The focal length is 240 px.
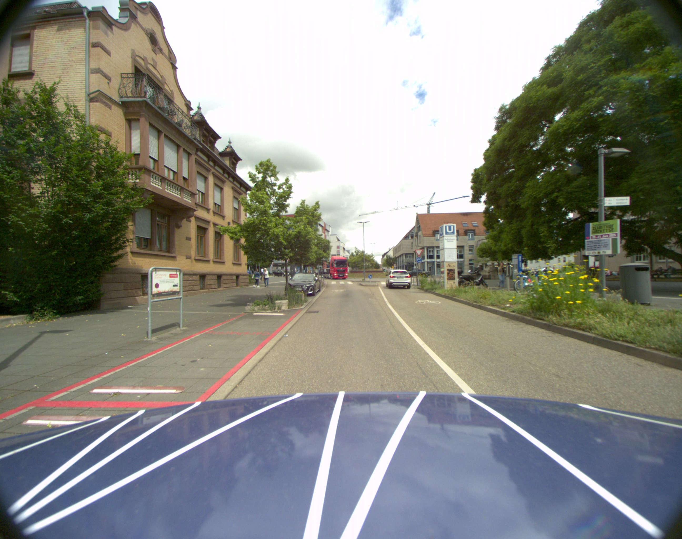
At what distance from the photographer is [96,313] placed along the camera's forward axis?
8.73m

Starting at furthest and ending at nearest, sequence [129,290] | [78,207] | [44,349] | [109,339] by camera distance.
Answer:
[129,290]
[78,207]
[109,339]
[44,349]

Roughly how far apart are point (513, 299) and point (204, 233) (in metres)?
17.2

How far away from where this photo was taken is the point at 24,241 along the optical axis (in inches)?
247

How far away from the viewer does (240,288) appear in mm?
19981

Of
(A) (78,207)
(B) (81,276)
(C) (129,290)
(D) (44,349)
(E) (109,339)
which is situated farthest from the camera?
(C) (129,290)

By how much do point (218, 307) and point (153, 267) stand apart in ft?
12.7

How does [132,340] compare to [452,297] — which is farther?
[452,297]

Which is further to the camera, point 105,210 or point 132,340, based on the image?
point 105,210

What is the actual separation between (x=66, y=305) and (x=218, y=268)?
9537mm

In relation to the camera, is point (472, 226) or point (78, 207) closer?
point (78, 207)

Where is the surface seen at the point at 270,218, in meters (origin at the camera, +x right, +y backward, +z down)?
(-3.42, -11.44, -2.55)

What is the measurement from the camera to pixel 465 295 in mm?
11209

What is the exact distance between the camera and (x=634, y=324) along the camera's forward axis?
4.86 metres

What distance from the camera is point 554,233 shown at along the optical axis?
43.1 ft

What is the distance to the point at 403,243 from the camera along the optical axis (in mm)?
75389

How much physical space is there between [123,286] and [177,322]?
426cm

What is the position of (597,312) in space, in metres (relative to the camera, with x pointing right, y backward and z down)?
(5.88, -5.52, 0.92)

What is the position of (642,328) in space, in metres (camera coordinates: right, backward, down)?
(5.59, -4.46, 1.05)

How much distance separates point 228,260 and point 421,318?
620 inches

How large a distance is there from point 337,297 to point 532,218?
12.5 meters

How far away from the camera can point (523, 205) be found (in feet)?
45.6

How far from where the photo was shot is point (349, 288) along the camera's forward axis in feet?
70.9
